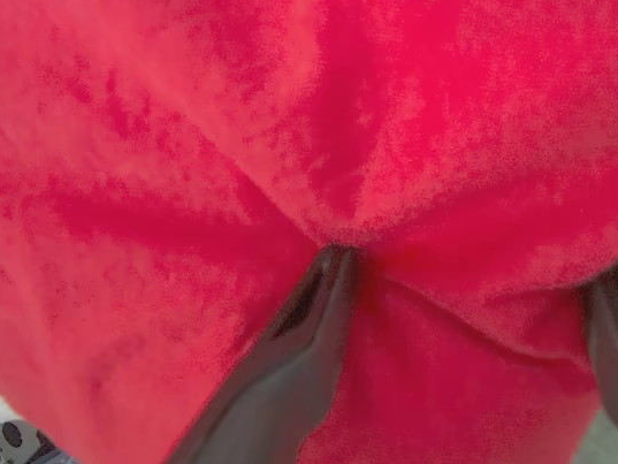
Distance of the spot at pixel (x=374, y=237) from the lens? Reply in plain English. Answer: Somewhere near 10.3 cm.
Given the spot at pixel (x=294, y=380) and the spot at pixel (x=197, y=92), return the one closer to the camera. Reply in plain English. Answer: The spot at pixel (x=294, y=380), by the look of it.
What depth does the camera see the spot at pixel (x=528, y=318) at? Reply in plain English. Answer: It's about 9.2 cm away.
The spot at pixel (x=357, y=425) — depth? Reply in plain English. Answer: That's 11.3 cm.
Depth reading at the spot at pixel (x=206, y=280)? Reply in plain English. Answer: I'd say 12.8 cm.
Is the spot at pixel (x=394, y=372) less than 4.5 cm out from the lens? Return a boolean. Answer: false
